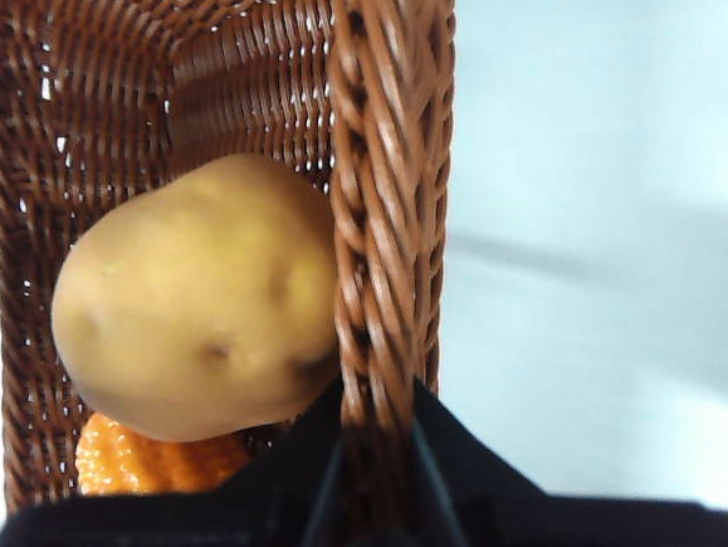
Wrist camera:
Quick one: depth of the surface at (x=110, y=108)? 226 mm, roughly.
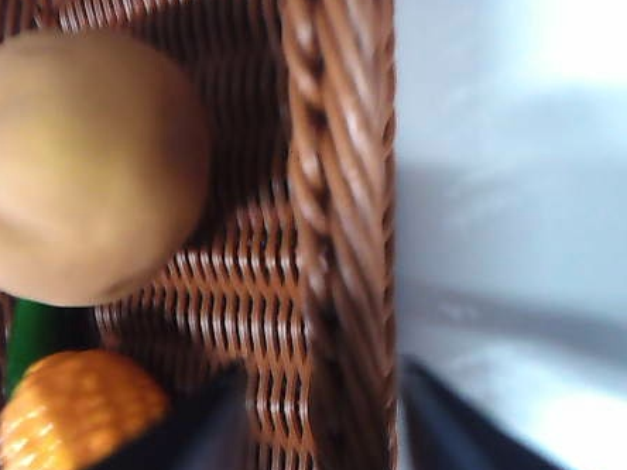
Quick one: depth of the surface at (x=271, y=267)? 177 mm, roughly.
